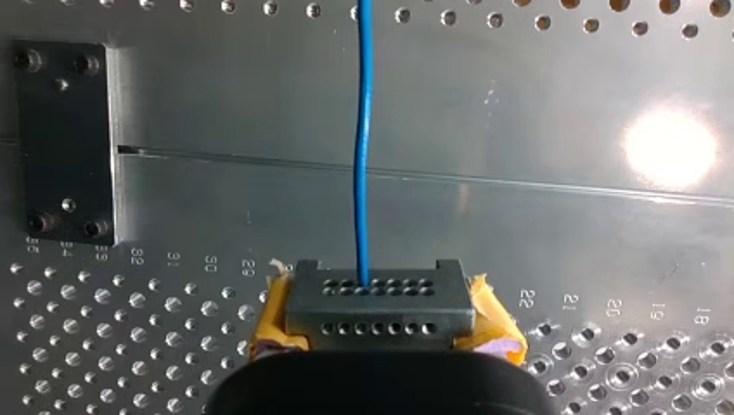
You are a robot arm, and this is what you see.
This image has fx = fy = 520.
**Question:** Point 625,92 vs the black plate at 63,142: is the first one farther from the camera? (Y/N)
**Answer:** N.

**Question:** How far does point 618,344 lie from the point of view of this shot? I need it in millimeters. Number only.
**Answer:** 252

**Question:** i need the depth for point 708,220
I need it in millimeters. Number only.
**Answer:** 234

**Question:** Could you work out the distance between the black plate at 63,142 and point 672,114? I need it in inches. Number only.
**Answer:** 11.3

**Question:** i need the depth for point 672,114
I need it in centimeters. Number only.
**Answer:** 22.6

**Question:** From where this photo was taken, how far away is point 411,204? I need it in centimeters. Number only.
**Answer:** 25.0

